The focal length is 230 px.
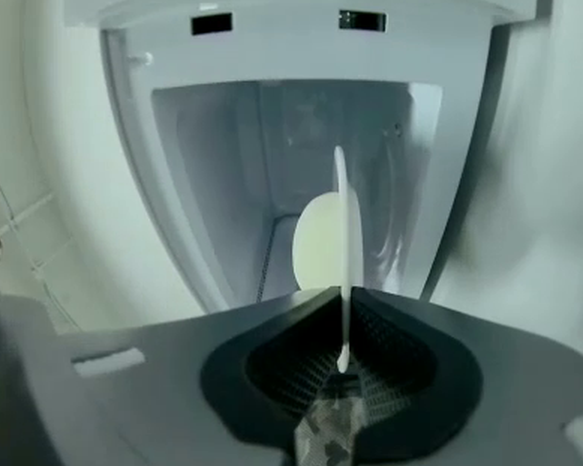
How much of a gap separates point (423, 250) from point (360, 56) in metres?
0.167

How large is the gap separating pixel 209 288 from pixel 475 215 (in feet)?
0.826

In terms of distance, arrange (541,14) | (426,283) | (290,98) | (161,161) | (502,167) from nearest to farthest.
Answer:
(541,14) < (502,167) < (161,161) < (426,283) < (290,98)

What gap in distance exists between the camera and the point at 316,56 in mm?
95

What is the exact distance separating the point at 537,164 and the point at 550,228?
0.125ft

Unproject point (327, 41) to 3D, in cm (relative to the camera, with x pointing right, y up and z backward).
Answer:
(1.3, 9.5, -8.8)

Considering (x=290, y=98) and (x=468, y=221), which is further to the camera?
(x=290, y=98)

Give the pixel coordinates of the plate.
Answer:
(340, 235)

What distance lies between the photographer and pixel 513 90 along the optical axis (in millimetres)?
77

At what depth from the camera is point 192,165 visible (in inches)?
7.07

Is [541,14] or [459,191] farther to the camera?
[459,191]

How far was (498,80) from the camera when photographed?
3.40 inches

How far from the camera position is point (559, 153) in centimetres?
5.7

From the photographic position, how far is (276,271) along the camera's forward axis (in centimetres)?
37.8

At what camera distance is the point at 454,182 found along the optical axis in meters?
0.133

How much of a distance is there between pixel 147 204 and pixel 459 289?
266 millimetres

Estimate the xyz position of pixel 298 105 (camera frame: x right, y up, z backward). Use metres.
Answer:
(0.004, 0.217, -0.354)

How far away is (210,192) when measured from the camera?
0.218 metres
